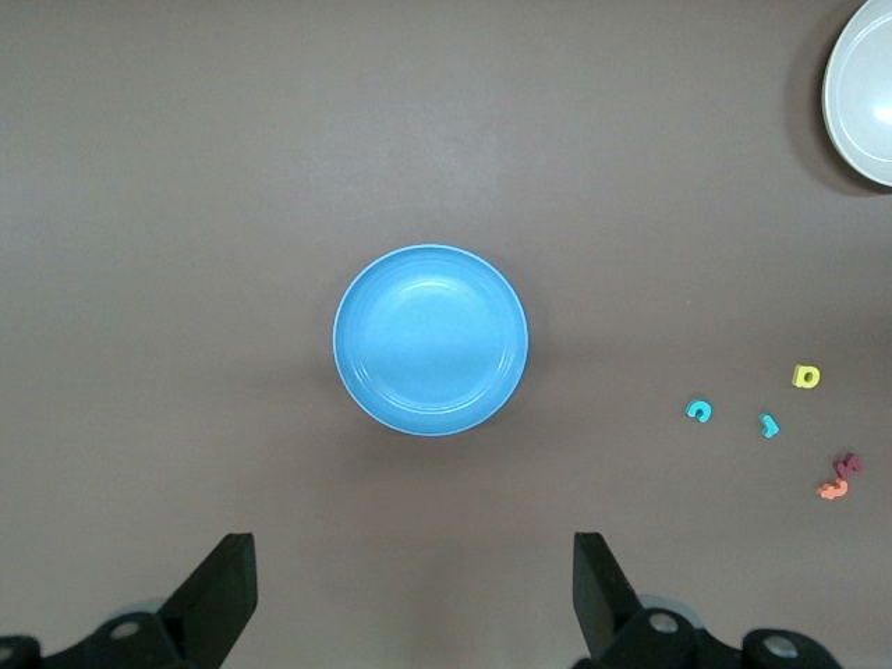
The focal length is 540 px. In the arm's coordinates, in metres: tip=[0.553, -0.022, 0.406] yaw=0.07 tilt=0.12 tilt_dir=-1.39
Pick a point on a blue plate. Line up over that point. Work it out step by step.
Blue plate: at (432, 340)
Going straight down, the gripper lands at: (435, 321)
Offset right in the image ≈ -0.003 m
Offset up in the image ≈ -0.021 m
Image right, in the arm's axes = (cos(yaw), sin(yaw)) = (cos(0.07), sin(0.07)) = (0.998, 0.070)
Image up, in the arm's axes = (-sin(yaw), cos(yaw)) = (-0.070, 0.998)
Move = offset right * image right + offset up * image up = -0.003 * (0.998, 0.070) + (-0.021) * (-0.070, 0.998) = (-0.002, -0.021) m
Goal = tip + move = (0.553, -0.022) + (-0.002, -0.021) = (0.551, -0.043) m
Length of the move = sqrt((-0.002)^2 + (-0.021)^2) = 0.021 m
Lined up already (within 0.02 m)? 0.021 >= 0.02, so no
